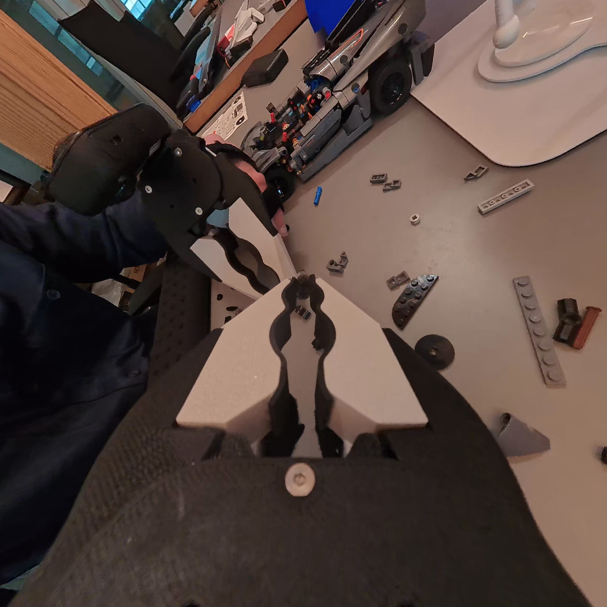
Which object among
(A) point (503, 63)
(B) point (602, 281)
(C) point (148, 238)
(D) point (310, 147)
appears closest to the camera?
(B) point (602, 281)

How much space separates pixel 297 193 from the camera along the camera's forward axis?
0.33 metres

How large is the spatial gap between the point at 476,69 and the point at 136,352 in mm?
532

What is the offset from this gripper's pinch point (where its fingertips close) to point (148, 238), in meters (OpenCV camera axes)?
(-0.247, -0.088, 0.251)

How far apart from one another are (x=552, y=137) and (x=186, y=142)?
263mm

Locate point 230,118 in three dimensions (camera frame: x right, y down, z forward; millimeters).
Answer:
(-170, -431, 595)

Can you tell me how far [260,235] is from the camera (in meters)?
0.21

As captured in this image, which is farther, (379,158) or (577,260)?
(379,158)

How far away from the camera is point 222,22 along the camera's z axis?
1038mm

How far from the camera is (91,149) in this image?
4.80 inches

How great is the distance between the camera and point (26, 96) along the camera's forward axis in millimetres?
518

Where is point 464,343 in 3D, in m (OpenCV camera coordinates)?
(0.104, 0.026, 0.165)

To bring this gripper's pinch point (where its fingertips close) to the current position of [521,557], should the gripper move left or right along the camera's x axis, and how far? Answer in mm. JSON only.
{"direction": "right", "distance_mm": 34}

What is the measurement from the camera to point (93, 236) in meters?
0.38

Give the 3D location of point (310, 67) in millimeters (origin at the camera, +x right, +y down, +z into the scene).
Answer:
(8, -267, 287)

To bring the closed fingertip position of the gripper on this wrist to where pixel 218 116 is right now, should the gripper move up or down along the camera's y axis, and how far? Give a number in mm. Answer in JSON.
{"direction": "up", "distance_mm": 466}

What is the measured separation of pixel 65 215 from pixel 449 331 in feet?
1.64

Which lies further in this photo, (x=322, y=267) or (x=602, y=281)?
(x=322, y=267)

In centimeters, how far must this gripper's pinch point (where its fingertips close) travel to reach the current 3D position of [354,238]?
11.9

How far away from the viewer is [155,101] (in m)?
3.61

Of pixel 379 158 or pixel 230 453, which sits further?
pixel 379 158

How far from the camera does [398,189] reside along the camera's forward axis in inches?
9.57

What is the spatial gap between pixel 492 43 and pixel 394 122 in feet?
0.32

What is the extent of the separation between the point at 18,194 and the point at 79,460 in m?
0.76

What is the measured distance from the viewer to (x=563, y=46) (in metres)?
0.19

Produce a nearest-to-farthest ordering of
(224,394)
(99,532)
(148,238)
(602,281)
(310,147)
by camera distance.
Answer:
(99,532), (224,394), (602,281), (310,147), (148,238)
